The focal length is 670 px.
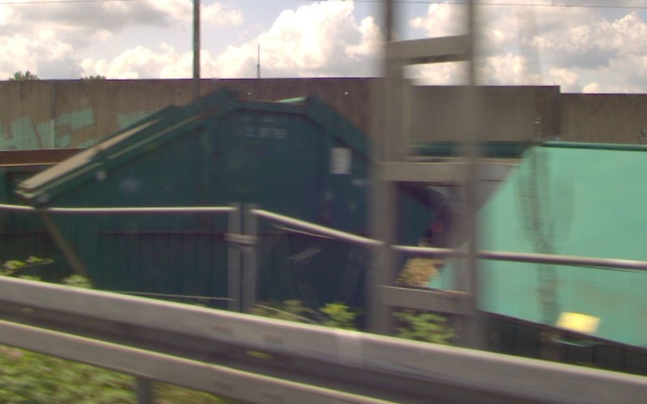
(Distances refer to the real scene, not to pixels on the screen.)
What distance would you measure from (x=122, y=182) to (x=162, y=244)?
52cm

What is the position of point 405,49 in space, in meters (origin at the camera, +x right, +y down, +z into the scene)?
(0.28, -0.49, 2.21)

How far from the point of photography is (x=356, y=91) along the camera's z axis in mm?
22994

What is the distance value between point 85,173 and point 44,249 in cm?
233

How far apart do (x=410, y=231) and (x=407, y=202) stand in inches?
147

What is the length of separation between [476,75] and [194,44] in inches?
570

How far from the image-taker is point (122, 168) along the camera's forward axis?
15.7 feet

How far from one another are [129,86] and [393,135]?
22864mm

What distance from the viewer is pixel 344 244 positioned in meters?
5.62

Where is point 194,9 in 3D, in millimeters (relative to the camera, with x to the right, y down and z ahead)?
(-3090, -4444, 15677)

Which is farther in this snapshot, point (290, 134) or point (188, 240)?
point (290, 134)

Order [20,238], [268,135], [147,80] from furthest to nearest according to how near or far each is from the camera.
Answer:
[147,80] → [20,238] → [268,135]

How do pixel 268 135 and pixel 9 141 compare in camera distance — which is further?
pixel 9 141

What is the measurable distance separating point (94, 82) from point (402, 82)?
2348 centimetres

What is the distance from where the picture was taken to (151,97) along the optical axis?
23.7 metres

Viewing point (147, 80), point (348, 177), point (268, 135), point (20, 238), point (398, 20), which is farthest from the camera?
point (147, 80)

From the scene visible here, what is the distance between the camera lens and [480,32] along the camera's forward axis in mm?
2074

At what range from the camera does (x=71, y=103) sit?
23.9m

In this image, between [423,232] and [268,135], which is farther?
[423,232]

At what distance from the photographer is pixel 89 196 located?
470cm

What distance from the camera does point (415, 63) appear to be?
7.29 feet

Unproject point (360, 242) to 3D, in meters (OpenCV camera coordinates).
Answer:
(0.32, 0.33, 5.69)

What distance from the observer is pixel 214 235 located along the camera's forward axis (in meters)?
5.08
